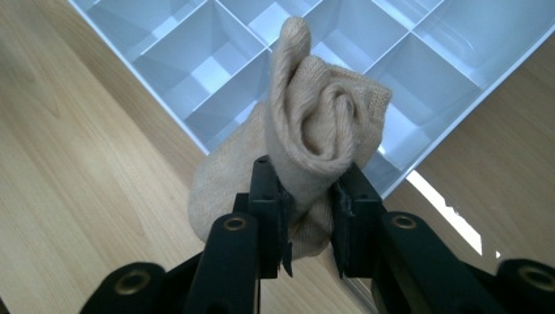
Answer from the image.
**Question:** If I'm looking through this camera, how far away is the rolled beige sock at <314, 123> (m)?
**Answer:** About 0.080 m from the camera.

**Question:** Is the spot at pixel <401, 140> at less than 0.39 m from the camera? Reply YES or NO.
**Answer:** YES

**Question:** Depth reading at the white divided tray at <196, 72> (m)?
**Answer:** I'd say 0.261 m.

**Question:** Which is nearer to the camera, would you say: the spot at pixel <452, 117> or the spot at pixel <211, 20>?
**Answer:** The spot at pixel <452, 117> sits closer.

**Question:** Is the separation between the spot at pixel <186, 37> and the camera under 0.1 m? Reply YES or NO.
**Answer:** NO

